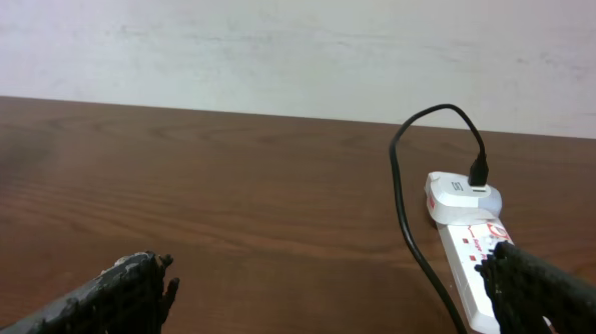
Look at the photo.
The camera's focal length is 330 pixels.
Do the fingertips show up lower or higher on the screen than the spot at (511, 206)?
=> Lower.
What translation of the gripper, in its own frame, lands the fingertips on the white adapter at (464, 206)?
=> 0.142 m right / 0.102 m down / 0.200 m forward.
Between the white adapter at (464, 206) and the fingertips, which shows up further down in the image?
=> The fingertips.
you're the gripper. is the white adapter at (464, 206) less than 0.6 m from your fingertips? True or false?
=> True.
